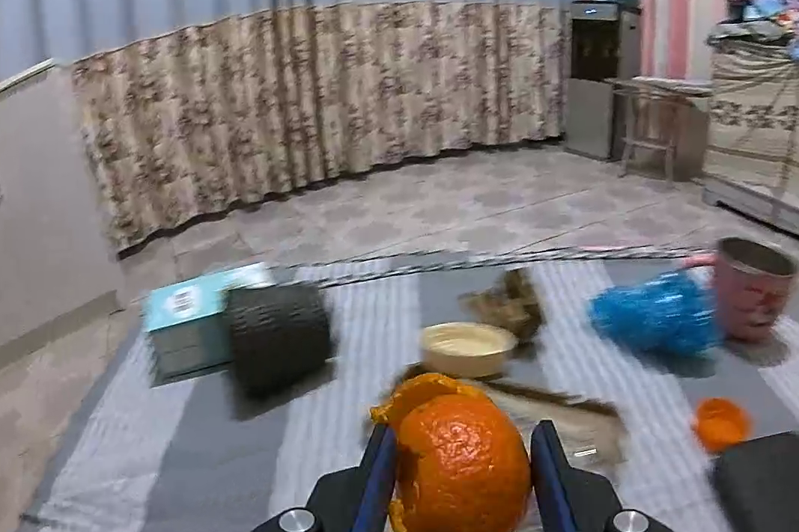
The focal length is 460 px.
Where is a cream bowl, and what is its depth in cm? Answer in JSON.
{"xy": [468, 345], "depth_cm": 30.9}
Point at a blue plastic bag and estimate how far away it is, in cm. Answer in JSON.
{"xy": [656, 313], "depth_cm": 31.4}
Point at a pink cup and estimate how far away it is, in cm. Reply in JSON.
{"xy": [753, 288], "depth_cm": 30.6}
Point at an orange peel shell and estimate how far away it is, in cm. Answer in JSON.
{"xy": [457, 482], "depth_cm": 10.1}
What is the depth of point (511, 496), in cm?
10.5
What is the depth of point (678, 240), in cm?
167.7
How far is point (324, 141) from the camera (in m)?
2.154
